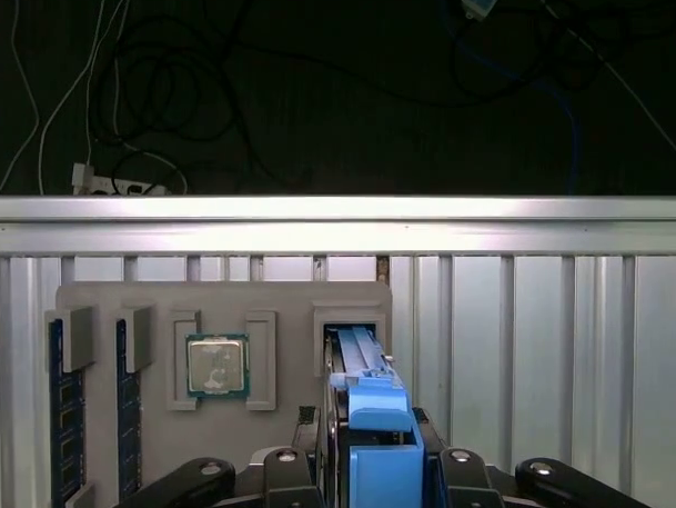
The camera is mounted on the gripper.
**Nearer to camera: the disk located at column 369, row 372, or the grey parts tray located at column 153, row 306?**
The disk is nearer the lens.

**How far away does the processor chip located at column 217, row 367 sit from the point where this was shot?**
Somewhere near 25.8 centimeters.

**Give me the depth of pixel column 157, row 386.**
Maybe 27.0 centimeters.

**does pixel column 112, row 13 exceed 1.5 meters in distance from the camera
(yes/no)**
No.

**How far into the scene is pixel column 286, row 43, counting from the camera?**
Somewhere near 109.7 centimeters.

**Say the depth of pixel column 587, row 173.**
Close to 111.8 centimeters.

